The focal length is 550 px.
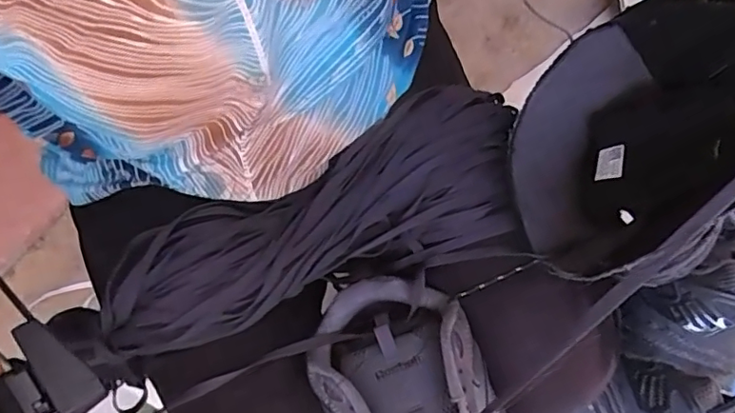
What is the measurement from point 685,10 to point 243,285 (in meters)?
0.35

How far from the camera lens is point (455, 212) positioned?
424 mm

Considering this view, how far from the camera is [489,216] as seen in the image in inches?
16.50

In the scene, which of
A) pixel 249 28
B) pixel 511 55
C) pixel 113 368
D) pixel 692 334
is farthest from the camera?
pixel 511 55

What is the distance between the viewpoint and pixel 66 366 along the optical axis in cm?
36.2

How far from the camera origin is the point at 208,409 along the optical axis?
0.40 m

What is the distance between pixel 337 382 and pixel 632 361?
31.8cm

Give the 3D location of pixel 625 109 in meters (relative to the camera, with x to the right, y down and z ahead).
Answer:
(0.203, -0.076, 0.431)

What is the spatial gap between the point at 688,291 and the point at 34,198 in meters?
0.87

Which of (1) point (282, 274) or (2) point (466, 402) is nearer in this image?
(2) point (466, 402)

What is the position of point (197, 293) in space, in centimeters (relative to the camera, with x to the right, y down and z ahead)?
(-12.2, 6.3, 39.5)

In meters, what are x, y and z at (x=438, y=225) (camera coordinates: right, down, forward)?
(0.055, 0.015, 0.429)

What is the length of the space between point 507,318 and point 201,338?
24.0 centimetres

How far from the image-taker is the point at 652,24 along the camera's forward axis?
373mm

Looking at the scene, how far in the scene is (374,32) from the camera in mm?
358

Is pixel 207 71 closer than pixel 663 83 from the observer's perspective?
Yes

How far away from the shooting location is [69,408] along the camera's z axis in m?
0.35

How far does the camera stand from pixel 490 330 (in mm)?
457

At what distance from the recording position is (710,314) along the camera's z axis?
0.48 metres

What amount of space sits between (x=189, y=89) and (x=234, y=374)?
207 mm

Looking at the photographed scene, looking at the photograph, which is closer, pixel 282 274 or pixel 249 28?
pixel 249 28

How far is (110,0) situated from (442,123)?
24.9 cm

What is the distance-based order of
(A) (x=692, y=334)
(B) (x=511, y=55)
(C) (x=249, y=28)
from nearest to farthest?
(C) (x=249, y=28) < (A) (x=692, y=334) < (B) (x=511, y=55)
